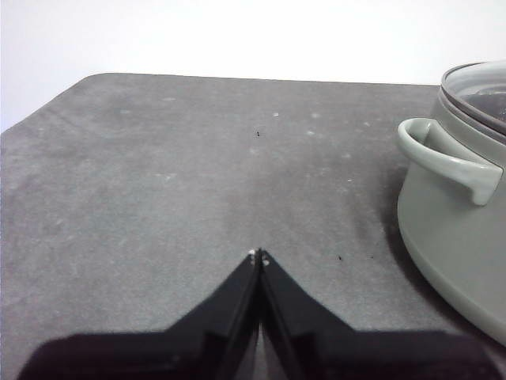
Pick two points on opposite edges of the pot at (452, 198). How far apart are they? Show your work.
Actual size ≈ 18.4 cm
Edge pixels: (451, 70), (451, 304)
Size in the image = 304 - 70 = 234 px
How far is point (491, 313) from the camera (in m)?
0.22
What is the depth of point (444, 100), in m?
0.25
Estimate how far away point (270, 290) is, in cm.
9.8
